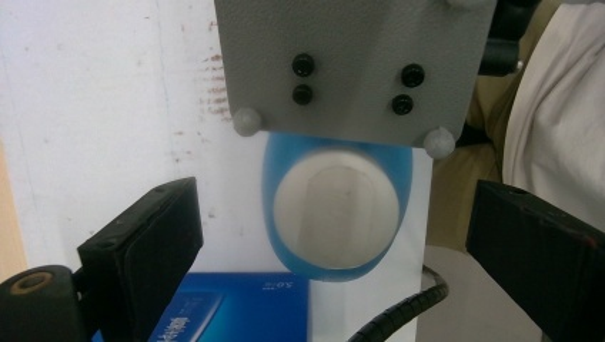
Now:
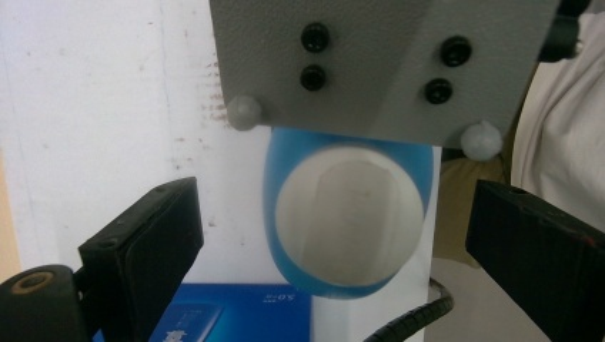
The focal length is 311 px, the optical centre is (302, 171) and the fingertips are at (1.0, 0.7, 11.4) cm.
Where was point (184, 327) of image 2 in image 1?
[187, 314]
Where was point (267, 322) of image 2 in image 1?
[267, 309]
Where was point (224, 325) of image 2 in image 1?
[225, 313]
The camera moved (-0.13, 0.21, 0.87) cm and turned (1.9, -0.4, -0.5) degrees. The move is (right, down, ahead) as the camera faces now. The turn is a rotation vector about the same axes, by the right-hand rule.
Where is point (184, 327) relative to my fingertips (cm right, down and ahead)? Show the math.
Same point in image 1: (187, 314)
Lens distortion: small
With the camera's turn undone = (187, 314) rotated by (-1.9, 0.4, 0.5) degrees = (186, 325)
Parallax in x = 186 − 184 = 2 px, too small to triangulate
Depth by eye ≈ 30.1 cm
Right of the camera = (x − centre x) × depth ÷ focal length = (184 − 302) × 30.1 ÷ 311 = -11.4 cm
Down from the camera = (y − centre y) × depth ÷ focal length = (327 − 171) × 30.1 ÷ 311 = 15.1 cm
Offset = (right, down, depth) − fingertips = (-11.4, 15.1, 30.1) − (1.0, 0.7, 11.4) = (-12.4, 14.4, 18.7) cm
Between the fingers? no
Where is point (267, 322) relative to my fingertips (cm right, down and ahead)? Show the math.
Same point in image 1: (267, 309)
Lens distortion: small
With the camera's turn undone = (267, 309) rotated by (-1.9, 0.4, 0.5) degrees = (267, 321)
Parallax in y = 321 − 322 = -1 px, too small to triangulate
Depth by eye ≈ 30.4 cm
Right of the camera ≈ -3.5 cm
Down from the camera ≈ 14.9 cm
Offset = (right, down, depth) − fingertips = (-3.5, 14.9, 30.4) − (1.0, 0.7, 11.4) = (-4.5, 14.2, 19.0) cm
Between the fingers? no
